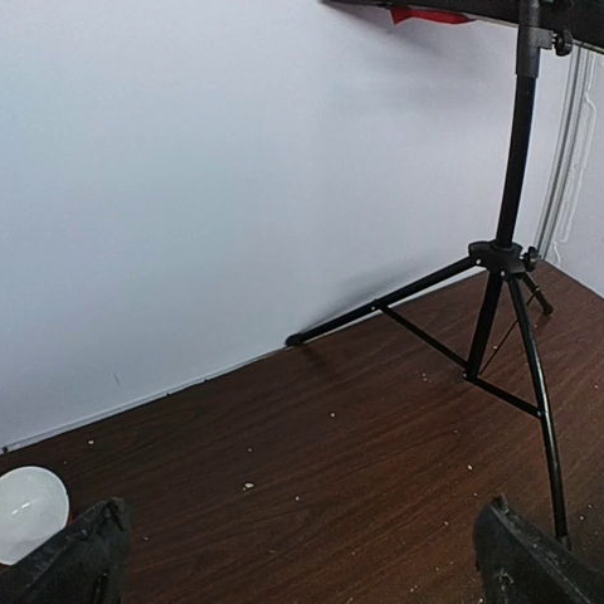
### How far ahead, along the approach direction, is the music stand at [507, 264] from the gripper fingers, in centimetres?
Roughly 31.8 centimetres.

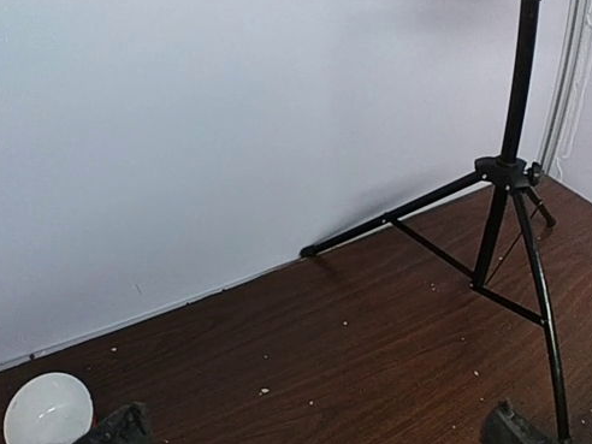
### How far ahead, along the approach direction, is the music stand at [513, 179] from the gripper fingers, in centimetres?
Roughly 31.7 centimetres.

